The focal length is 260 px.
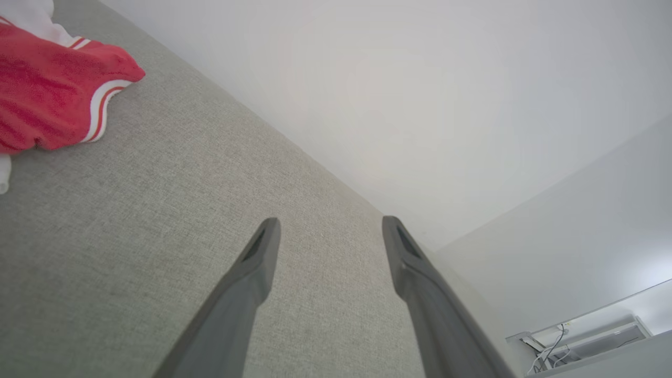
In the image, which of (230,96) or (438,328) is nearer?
(438,328)

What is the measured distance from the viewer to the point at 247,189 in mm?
260

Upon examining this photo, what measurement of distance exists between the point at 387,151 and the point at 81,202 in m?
0.542

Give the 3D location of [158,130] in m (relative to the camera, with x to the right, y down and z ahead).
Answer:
(-0.159, -0.047, 0.230)

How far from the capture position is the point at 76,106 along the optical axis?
0.160m

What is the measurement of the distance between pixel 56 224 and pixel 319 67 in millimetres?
452

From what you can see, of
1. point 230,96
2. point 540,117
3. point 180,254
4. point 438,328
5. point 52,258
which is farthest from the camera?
point 540,117

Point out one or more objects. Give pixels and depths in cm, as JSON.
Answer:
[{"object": "garment", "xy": [49, 88], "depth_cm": 14.4}]

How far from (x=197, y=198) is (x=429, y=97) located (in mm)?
484

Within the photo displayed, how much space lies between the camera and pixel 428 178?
653 mm

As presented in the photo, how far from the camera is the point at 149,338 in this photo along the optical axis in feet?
0.475

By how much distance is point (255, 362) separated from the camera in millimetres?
174

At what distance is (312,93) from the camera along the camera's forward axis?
52.8 cm

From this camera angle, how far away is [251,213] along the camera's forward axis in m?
0.244

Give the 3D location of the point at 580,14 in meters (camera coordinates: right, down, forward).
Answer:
(0.443, -0.301, 0.428)

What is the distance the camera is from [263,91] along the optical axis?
524mm

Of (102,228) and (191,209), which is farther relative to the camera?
(191,209)

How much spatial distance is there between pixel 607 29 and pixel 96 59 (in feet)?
2.474
